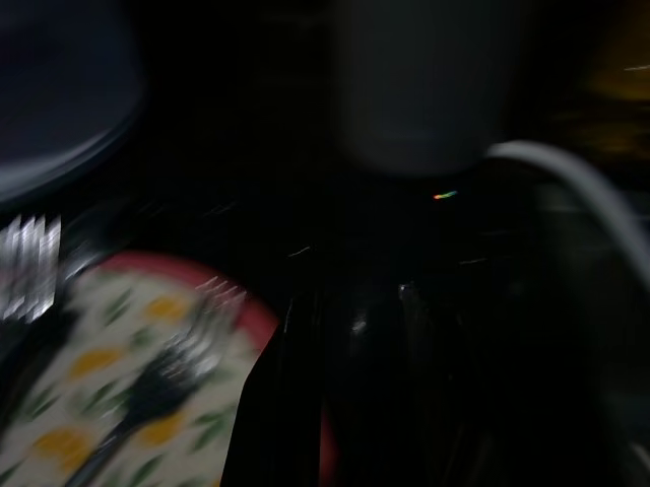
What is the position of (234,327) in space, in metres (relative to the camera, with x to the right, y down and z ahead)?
(-0.040, 0.037, 0.173)

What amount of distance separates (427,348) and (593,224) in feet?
0.788

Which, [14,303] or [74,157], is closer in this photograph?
[14,303]

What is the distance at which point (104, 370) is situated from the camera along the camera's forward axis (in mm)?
166

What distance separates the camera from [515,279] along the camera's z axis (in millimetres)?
210

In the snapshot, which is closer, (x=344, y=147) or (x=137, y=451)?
(x=137, y=451)

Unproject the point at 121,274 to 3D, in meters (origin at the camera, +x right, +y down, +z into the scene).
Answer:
(-0.099, 0.016, 0.195)

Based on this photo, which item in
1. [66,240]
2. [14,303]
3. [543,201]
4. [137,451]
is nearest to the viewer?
[137,451]

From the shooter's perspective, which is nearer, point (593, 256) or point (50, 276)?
point (50, 276)

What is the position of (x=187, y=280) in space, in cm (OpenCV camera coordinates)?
(-6.6, 1.9, 19.1)

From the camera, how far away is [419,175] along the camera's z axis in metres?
0.248

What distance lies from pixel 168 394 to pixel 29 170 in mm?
166

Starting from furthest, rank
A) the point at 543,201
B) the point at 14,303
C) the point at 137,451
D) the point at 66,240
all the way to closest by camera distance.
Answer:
1. the point at 543,201
2. the point at 66,240
3. the point at 14,303
4. the point at 137,451

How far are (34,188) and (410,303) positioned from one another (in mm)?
243

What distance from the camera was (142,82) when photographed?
29.8 cm

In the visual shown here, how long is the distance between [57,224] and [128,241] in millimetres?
45

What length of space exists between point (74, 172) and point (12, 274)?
0.266ft

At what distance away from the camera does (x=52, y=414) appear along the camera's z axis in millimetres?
156

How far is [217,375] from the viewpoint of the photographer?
16.3 cm

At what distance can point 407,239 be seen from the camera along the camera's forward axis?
22.8 cm

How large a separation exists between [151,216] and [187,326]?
9.2 cm

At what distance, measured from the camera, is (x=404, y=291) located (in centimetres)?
10.5

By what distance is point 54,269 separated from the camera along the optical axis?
19.8 centimetres
